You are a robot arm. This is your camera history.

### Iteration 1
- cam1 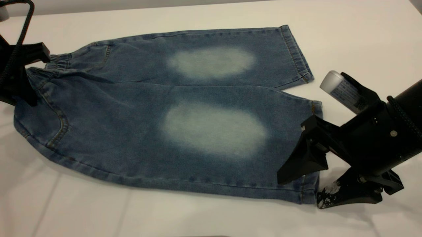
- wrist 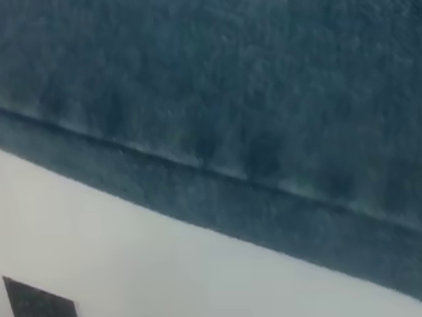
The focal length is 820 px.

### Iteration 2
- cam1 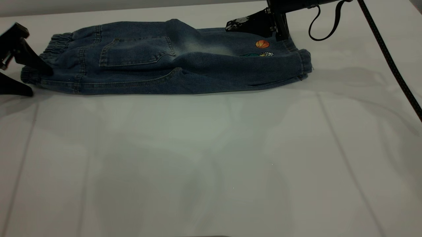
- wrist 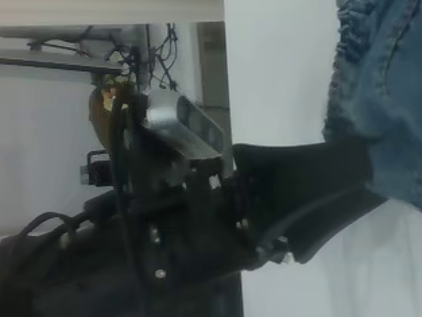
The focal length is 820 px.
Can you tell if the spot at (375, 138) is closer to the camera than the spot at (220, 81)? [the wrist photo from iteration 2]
yep
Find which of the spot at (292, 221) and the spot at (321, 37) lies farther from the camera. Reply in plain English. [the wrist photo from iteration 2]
Probably the spot at (321, 37).
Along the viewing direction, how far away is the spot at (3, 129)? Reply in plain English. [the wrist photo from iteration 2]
The camera is 251.5 cm from the spot at (3, 129).
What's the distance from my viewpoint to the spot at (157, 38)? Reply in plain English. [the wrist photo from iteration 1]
Somewhere near 18.1 cm.
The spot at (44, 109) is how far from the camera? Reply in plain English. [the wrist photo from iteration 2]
It's roughly 252.2 cm from the lens.
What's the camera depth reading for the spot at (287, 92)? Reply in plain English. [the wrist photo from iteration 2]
About 69.0 cm.
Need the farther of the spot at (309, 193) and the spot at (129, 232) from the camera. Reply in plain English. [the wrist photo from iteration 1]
The spot at (129, 232) lies farther out.
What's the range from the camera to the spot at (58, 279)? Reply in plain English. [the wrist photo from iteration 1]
Roughly 26.4 cm.
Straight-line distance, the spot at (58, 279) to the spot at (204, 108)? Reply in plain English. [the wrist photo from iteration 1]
roughly 10.9 cm
